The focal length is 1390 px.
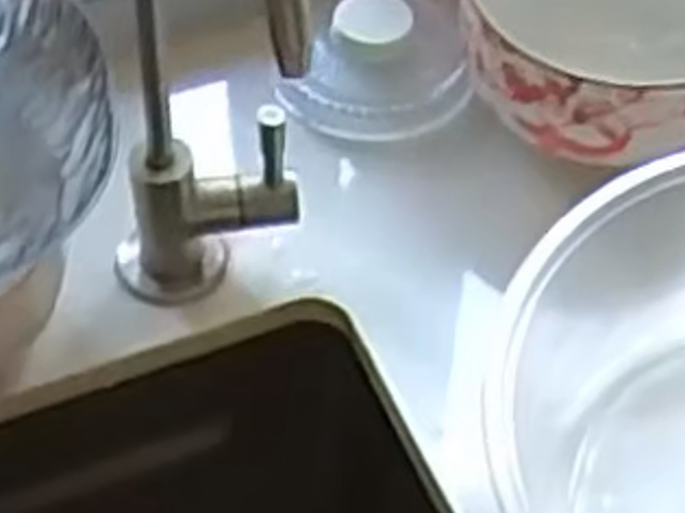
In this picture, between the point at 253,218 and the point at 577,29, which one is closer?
the point at 253,218

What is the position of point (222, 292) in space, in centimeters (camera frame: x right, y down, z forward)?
(-4.6, 1.4, 53.7)

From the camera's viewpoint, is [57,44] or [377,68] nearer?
[57,44]

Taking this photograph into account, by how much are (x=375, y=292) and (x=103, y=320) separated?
10.8cm

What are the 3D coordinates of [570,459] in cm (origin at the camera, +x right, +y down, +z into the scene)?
(7.9, 7.1, 48.7)

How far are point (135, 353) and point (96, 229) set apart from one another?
5.7 cm

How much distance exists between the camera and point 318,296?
52.8 cm

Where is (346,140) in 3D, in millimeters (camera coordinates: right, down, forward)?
(2, -50, 594)

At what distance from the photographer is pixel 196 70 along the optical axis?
0.616 meters

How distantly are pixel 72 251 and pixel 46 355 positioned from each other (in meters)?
0.047

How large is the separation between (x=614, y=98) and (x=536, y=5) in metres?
0.100

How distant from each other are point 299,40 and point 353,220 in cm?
28.1

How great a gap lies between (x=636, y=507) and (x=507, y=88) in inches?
6.48

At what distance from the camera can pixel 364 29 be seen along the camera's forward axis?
0.596 metres

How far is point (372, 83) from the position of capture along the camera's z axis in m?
0.593

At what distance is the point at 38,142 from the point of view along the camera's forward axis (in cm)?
49.1

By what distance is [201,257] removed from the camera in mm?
539

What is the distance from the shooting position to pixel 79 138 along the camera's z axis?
1.603 feet

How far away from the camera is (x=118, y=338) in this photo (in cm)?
52.3

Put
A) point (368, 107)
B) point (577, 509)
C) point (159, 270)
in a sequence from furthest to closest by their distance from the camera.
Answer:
point (368, 107)
point (159, 270)
point (577, 509)

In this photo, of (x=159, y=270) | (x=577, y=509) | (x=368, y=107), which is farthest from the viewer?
(x=368, y=107)

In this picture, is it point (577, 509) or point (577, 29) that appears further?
point (577, 29)

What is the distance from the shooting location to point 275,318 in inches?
20.90
